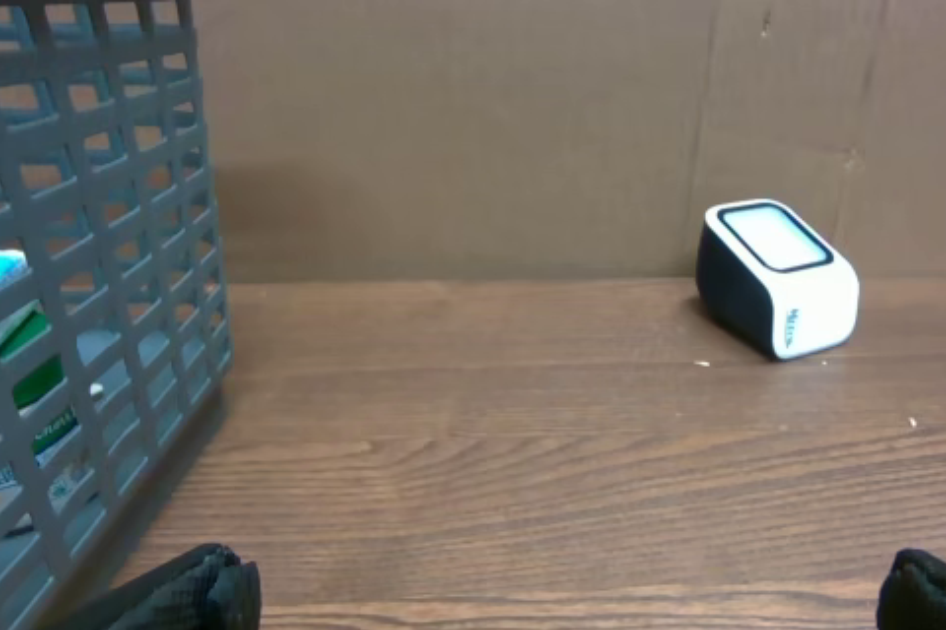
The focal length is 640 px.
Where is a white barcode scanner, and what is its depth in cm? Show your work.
Location: (779, 286)
Edge pixels: (706, 219), (840, 344)
Span in the image = sqrt((840 - 706)^2 + (344 - 219)^2) = 183 px
Physical span: about 14.4 cm
Depth = focal length * physical span / span in the image = 640 * 14.4 / 183 = 50.4 cm
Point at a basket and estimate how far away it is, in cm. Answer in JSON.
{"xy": [18, 75], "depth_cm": 21.2}
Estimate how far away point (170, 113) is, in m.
0.308
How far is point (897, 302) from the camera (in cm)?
58.5
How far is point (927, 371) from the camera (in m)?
0.481
